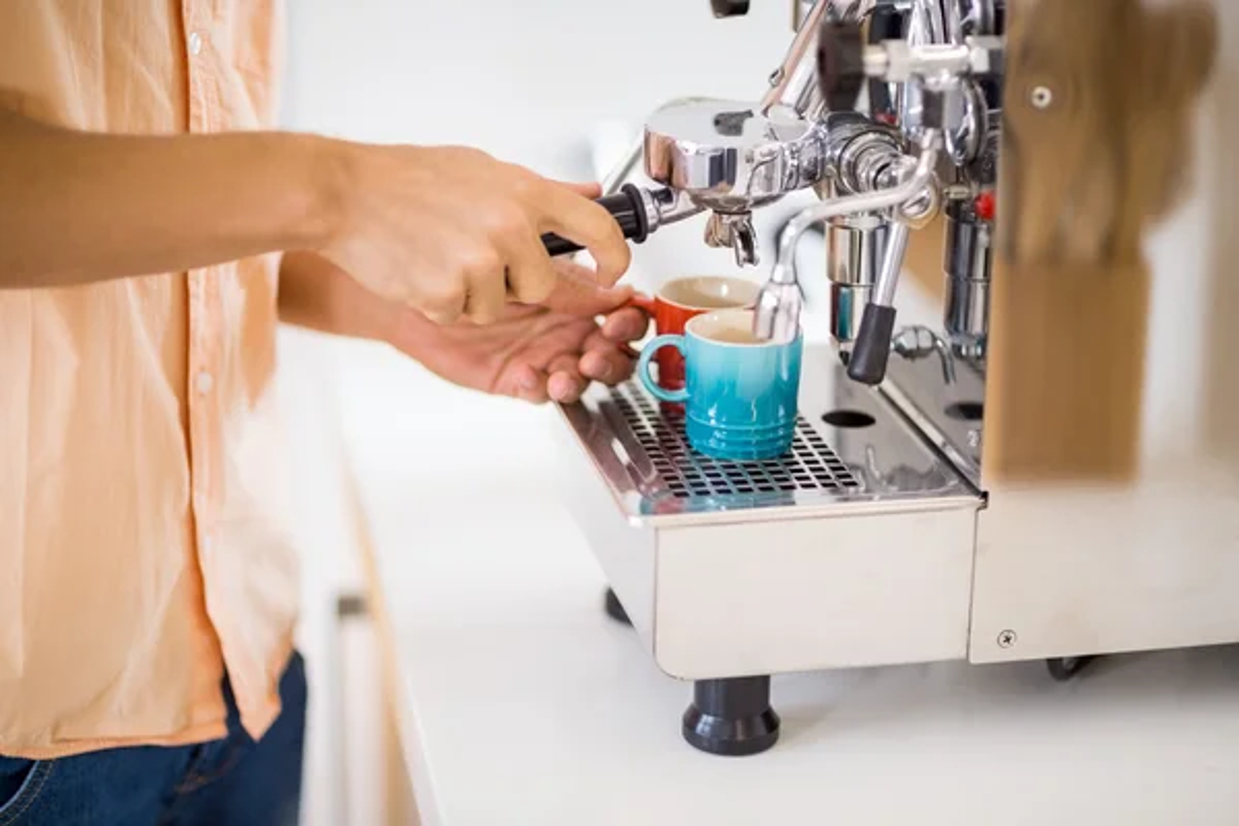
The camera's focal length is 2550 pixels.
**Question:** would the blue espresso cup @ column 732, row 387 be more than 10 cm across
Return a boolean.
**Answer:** False

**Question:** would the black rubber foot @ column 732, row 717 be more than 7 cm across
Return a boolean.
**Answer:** False

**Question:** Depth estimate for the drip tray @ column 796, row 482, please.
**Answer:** 112.6 cm.

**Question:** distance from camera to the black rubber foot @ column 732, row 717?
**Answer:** 113.6 cm.

